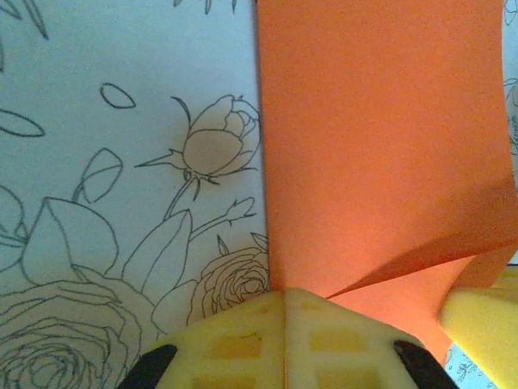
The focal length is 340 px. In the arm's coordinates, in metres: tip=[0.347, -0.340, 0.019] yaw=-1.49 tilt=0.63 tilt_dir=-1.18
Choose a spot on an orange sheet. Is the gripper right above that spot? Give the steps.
Orange sheet: at (389, 165)
Spot straight below the gripper: (284, 305)
Offset right in the picture ≈ 0.037 m
Offset up in the picture ≈ 0.036 m
Picture right, in the arm's axes = (cos(yaw), sin(yaw)) = (cos(-1.49), sin(-1.49)) = (0.081, -0.997)
Picture up, in the arm's axes = (-sin(yaw), cos(yaw)) = (0.997, 0.081)
Move = offset right * picture right + offset up * picture up = 0.037 * (0.081, -0.997) + 0.036 * (0.997, 0.081) = (0.039, -0.034) m
New position = tip + move = (0.347, -0.340) + (0.039, -0.034) = (0.386, -0.374) m
Length of the move = sqrt(0.039^2 + (-0.034)^2) = 0.052 m
Lined up (within 0.02 m)? 0.052 >= 0.02, so no
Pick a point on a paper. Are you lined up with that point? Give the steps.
Paper: at (132, 230)
Spot straight below the gripper: (284, 305)
Offset right in the picture ≈ -0.036 m
Offset up in the picture ≈ 0.032 m
Picture right, in the arm's axes = (cos(yaw), sin(yaw)) = (cos(-1.49), sin(-1.49)) = (0.081, -0.997)
Picture up, in the arm's axes = (-sin(yaw), cos(yaw)) = (0.997, 0.081)
Move = offset right * picture right + offset up * picture up = -0.036 * (0.081, -0.997) + 0.032 * (0.997, 0.081) = (0.029, 0.038) m
New position = tip + move = (0.347, -0.340) + (0.029, 0.038) = (0.376, -0.302) m
Length of the move = sqrt(0.029^2 + 0.038^2) = 0.048 m
Lined up (within 0.02 m)? 0.048 >= 0.02, so no
